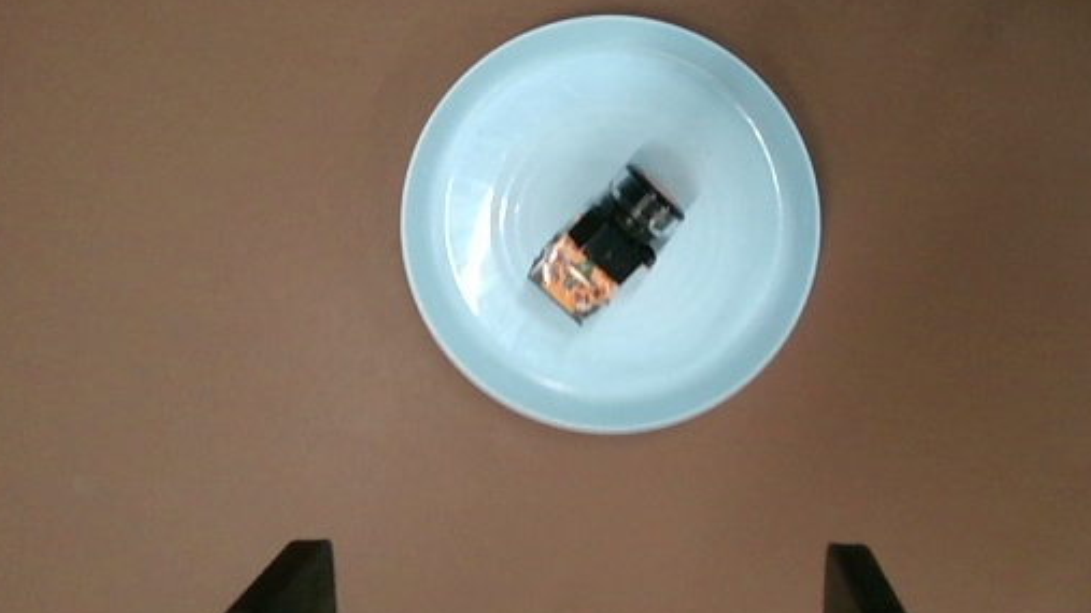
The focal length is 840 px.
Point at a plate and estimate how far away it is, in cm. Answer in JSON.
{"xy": [579, 97], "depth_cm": 37.0}
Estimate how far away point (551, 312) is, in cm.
38.7
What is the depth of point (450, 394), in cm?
40.1
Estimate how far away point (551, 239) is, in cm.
37.5
